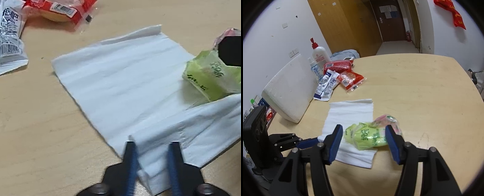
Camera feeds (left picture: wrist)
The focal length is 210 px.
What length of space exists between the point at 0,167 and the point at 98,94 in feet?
0.300

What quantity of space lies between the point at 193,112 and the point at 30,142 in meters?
0.112

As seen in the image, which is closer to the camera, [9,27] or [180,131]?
[180,131]

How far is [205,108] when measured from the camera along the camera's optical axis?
0.131 m

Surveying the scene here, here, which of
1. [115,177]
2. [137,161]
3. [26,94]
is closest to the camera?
[115,177]

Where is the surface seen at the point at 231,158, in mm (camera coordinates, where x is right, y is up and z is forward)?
(76, -43, 128)

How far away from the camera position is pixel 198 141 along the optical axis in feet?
0.424

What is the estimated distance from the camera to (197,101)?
15.6 centimetres

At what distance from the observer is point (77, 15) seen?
214mm

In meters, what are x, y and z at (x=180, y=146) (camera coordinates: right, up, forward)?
(0.033, -0.028, 0.114)

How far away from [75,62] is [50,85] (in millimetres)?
31

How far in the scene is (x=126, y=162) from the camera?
0.333ft

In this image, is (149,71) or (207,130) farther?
(149,71)

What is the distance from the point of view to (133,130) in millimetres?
140

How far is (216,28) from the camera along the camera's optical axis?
233mm

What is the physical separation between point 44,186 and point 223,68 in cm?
14.7

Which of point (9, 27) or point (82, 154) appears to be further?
point (9, 27)

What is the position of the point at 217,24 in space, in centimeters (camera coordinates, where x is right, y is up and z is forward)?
(12.3, 9.5, 23.8)

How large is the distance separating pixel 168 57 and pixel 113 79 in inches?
2.32

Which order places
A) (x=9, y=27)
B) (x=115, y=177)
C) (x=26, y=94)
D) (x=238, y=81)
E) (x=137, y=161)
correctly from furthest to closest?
1. (x=9, y=27)
2. (x=26, y=94)
3. (x=238, y=81)
4. (x=137, y=161)
5. (x=115, y=177)

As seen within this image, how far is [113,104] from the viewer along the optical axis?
0.503 ft

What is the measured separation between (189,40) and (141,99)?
101 mm

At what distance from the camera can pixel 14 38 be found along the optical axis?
0.191 meters
